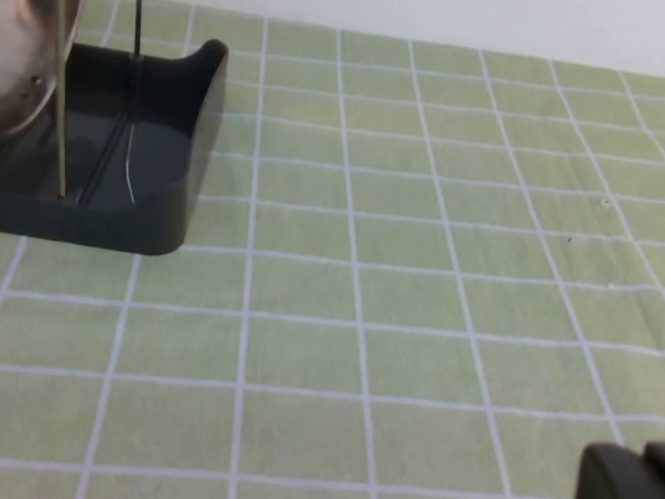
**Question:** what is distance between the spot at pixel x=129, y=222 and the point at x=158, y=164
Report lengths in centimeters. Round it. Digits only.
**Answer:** 8

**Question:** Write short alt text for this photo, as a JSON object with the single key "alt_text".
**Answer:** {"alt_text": "A black tray holding a shiny metal object at the upper left of a green surface with white grid lines"}

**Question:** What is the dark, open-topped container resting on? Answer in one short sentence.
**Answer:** It is resting on a green cloth with a grid of white lines.

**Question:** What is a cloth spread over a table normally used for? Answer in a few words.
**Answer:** Covering and protecting the table

